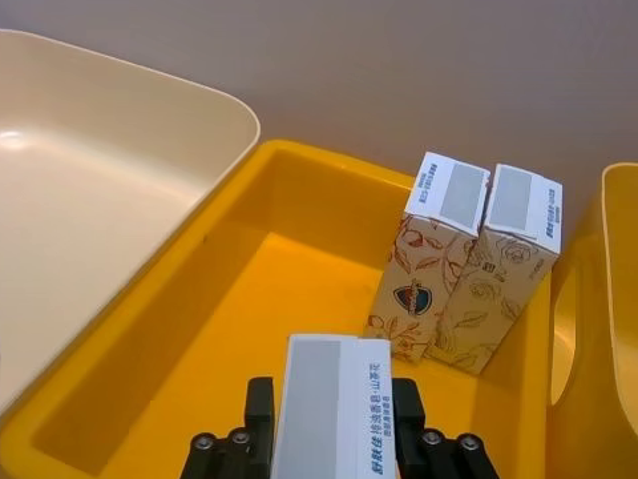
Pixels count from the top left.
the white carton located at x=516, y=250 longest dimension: 11 centimetres.
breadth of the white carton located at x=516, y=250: 3 centimetres.
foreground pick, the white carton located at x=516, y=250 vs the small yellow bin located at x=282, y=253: The white carton.
